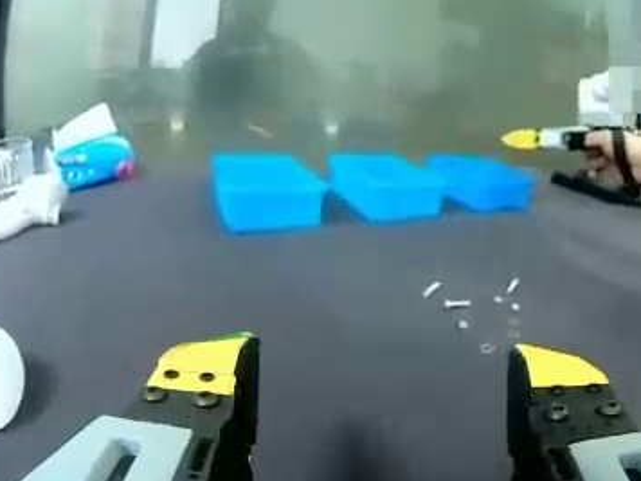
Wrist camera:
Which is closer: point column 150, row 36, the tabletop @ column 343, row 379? the tabletop @ column 343, row 379
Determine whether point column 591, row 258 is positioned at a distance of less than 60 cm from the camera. yes
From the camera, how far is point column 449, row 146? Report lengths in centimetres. 80.6 cm
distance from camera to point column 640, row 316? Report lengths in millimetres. 266 mm
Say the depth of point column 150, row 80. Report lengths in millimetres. 564 mm
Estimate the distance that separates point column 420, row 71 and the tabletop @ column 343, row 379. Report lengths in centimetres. 66.9 cm
